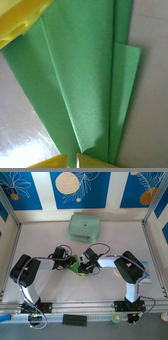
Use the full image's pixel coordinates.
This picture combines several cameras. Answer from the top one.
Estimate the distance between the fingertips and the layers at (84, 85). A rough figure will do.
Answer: 5 cm
